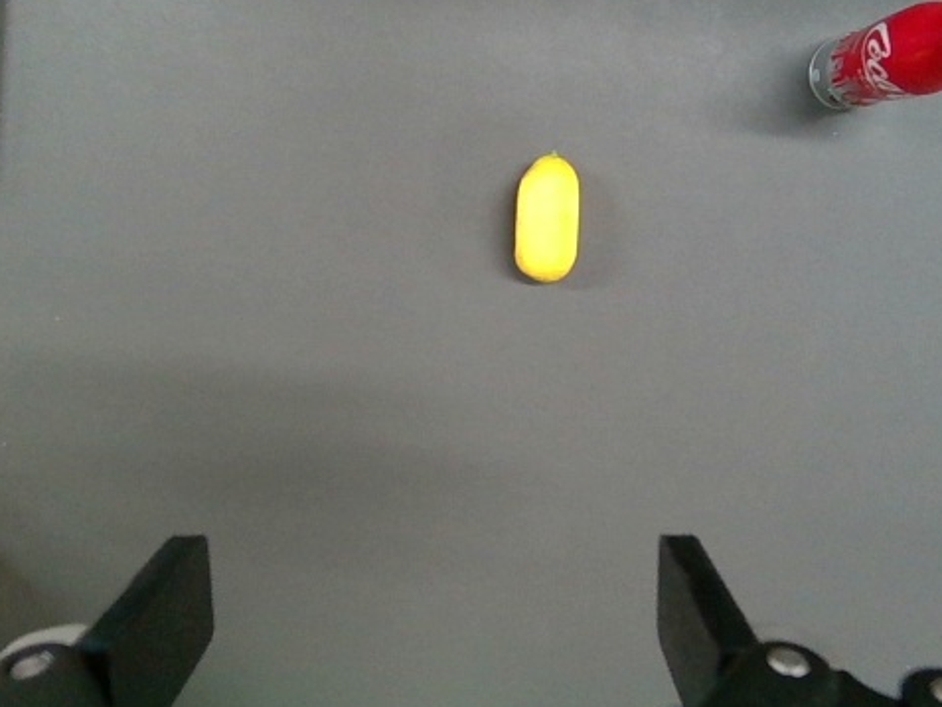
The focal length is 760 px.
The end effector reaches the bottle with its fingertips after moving 9.9 inches right, 6.0 inches up and 10.5 inches forward.
